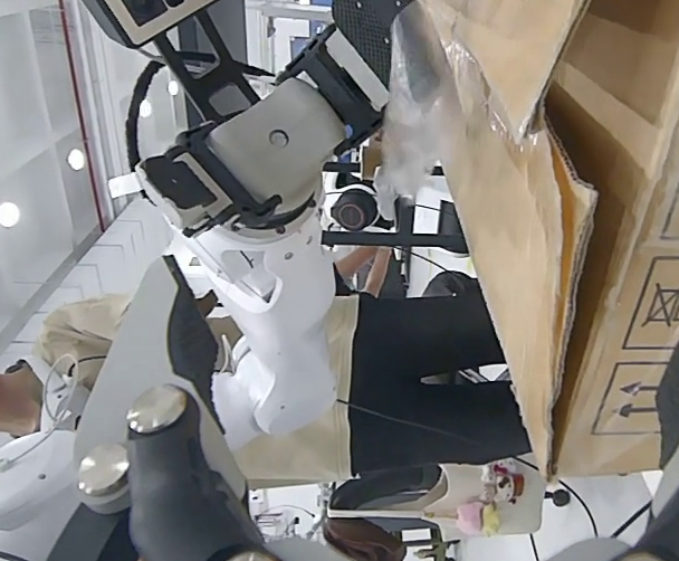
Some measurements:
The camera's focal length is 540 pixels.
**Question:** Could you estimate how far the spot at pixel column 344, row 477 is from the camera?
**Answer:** 38.7 in

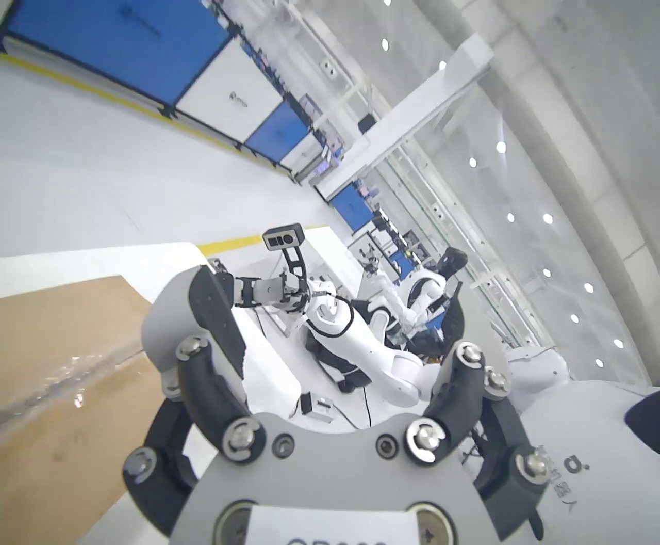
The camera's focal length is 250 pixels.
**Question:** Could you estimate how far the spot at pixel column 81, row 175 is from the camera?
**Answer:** 48.4 in

